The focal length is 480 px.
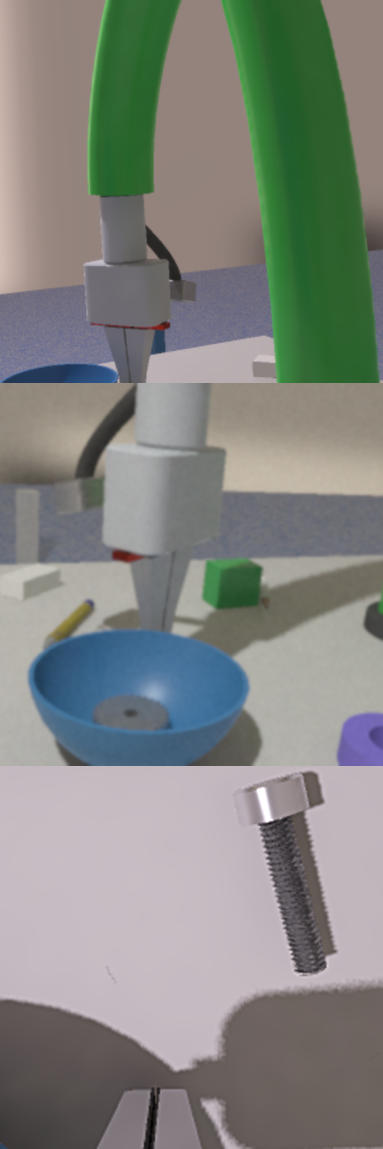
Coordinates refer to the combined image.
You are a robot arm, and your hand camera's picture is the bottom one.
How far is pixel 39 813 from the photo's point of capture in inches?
4.18

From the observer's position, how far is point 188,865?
11.1cm

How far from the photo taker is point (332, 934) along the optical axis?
118mm

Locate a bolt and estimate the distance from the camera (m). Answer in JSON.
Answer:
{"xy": [285, 863], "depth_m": 0.101}

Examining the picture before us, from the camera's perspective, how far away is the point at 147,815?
10.7 centimetres

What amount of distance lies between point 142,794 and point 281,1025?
68mm

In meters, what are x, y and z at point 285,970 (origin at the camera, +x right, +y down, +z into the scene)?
(0.024, 0.003, 0.121)

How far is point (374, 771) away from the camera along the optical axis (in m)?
0.105

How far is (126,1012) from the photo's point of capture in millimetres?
123

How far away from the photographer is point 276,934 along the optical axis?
4.62 inches

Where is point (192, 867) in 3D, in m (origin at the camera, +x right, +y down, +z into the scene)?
(0.000, -0.022, 0.111)

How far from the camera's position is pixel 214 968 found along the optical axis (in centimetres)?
12.0
